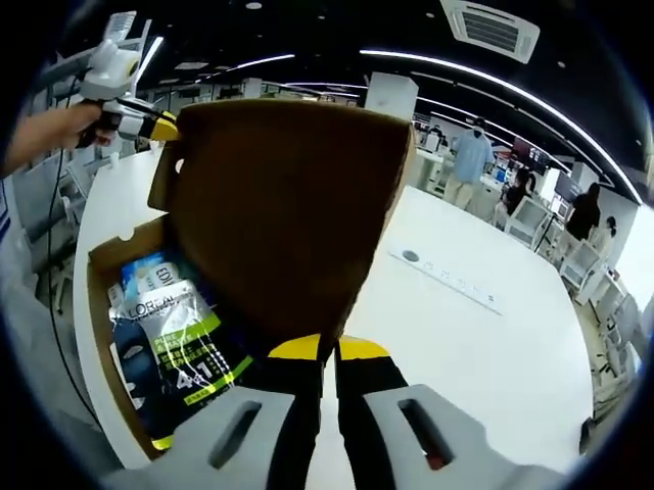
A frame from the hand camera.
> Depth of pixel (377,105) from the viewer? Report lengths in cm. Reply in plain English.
Estimated at 466.5 cm.
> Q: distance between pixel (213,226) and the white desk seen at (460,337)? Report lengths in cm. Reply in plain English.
Roughly 37.3 cm in a straight line.
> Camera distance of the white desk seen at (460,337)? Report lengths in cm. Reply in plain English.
It's about 27.0 cm away.
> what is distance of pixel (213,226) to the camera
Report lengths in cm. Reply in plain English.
Roughly 19.6 cm from the viewpoint.
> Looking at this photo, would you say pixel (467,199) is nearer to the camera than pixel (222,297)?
no
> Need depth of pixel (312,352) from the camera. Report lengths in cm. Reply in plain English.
I'd estimate 9.0 cm.
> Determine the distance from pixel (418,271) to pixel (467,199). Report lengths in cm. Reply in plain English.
Somewhere around 243.5 cm.
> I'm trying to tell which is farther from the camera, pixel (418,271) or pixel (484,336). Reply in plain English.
Looks like pixel (418,271).
